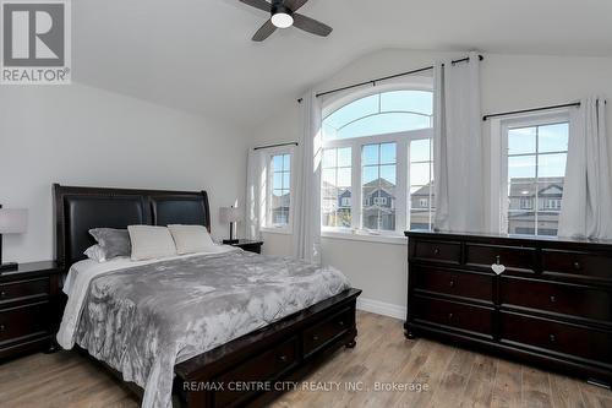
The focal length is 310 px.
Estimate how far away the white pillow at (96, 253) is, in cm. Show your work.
Endpoints: (83, 254), (105, 254)
True size: about 20.8 cm
Size in the image = 105 - 83 = 22 px
Depth = focal length * true size / size in the image = 310 * 20.8 / 22 = 293.1 cm
